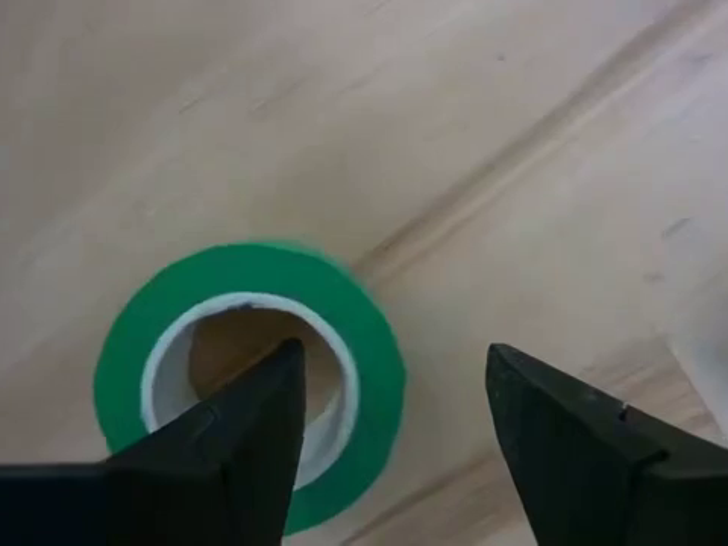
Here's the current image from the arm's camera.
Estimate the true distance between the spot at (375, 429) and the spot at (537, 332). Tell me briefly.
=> It's about 52 mm.
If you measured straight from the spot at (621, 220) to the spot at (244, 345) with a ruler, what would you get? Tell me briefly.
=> Close to 102 mm.
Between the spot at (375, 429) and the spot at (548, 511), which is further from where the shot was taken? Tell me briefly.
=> The spot at (375, 429) is the farther one.
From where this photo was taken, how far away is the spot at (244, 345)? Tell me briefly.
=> I'd say 123 mm.
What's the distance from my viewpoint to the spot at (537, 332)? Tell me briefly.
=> The depth is 129 mm.
